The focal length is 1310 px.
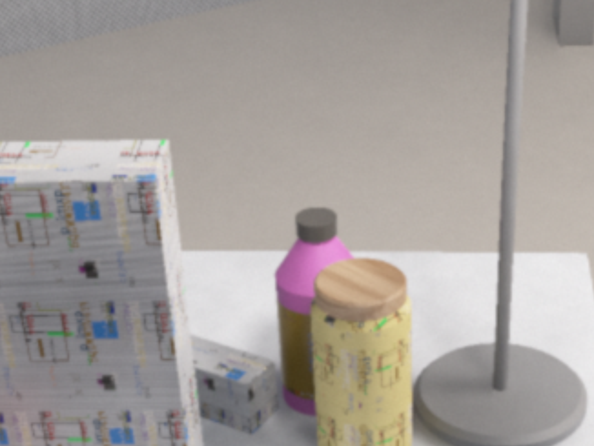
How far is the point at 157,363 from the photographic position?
82.8 centimetres

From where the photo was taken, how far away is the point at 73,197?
0.775m

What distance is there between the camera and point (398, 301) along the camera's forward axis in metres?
0.867

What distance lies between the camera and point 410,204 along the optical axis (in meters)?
2.695

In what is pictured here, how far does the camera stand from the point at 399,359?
88.6cm
